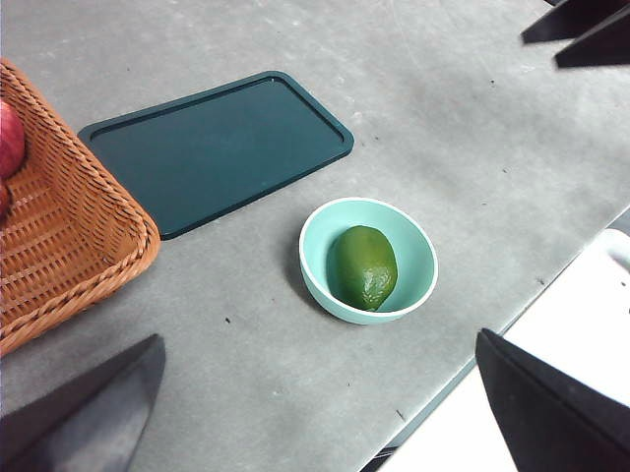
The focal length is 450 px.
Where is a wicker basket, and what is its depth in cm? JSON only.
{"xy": [69, 247], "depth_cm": 37.8}
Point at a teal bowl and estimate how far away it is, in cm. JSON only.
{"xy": [315, 237], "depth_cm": 40.9}
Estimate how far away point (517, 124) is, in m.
0.633
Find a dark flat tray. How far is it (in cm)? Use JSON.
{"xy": [212, 147], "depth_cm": 48.9}
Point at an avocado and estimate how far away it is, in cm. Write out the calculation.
Pixel: (363, 266)
Edge pixels: (336, 271), (396, 264)
Apparent span = √((396 − 336)² + (271 − 264)²) = 60 px
Actual span ≈ 5.3 cm
Distance from the camera = focal length × actual span / apparent span = 450 × 5.3 / 60 = 39.8 cm
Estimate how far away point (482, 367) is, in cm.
11.7
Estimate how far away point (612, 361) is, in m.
0.425
